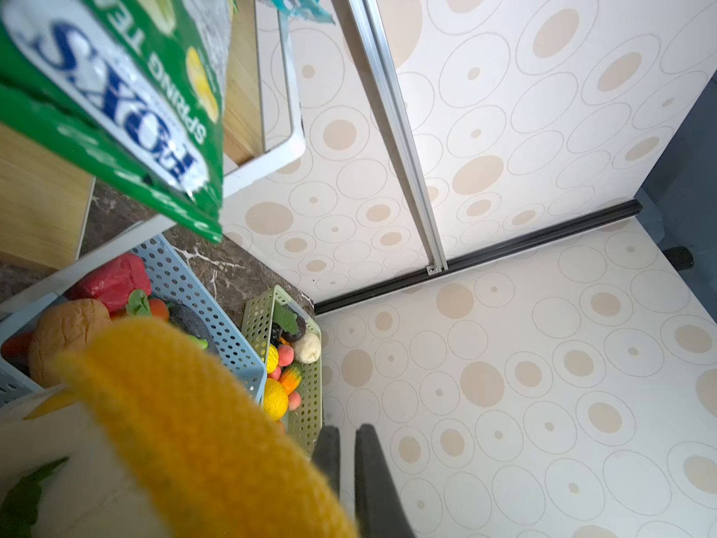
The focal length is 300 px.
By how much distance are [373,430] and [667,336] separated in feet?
3.084

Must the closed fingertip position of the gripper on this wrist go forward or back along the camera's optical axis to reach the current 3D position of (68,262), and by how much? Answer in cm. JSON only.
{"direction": "forward", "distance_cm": 11.3}

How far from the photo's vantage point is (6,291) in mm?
288

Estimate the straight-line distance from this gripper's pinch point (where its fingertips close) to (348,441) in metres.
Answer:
0.873

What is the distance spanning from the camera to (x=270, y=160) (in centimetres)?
15.7

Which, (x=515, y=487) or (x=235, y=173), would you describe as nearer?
(x=235, y=173)

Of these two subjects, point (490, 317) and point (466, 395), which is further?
point (490, 317)

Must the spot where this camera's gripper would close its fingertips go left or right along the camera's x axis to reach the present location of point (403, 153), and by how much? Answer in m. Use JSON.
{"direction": "right", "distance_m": 0.082}

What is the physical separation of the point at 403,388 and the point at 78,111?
90.4 cm

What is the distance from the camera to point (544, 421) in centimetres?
73.3

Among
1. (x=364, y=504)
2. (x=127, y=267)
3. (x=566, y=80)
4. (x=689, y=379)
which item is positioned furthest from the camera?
(x=689, y=379)

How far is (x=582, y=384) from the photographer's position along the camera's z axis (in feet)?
2.412

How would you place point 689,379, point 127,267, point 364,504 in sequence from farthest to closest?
point 689,379 > point 127,267 > point 364,504

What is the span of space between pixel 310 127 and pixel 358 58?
0.128m

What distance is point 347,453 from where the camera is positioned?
2.798 feet

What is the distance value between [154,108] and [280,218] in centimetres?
62.6

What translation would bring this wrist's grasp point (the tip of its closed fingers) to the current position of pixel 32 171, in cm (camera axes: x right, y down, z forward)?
(-22.6, -11.6, 10.8)

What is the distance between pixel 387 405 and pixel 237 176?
32.76 inches

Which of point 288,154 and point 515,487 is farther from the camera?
point 515,487

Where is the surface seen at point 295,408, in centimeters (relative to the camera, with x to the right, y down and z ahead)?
(-14.1, 28.6, 65.3)

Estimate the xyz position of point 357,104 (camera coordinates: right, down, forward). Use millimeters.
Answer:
(-3, -248, 485)

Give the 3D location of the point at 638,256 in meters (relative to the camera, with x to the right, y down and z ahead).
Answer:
(0.708, -0.031, 0.798)

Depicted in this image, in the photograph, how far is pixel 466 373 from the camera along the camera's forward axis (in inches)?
32.72

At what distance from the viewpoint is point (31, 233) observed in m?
0.191

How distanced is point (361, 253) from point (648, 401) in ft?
2.340

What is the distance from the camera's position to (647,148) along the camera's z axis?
67.4 cm

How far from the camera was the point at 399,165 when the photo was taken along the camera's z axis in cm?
58.2
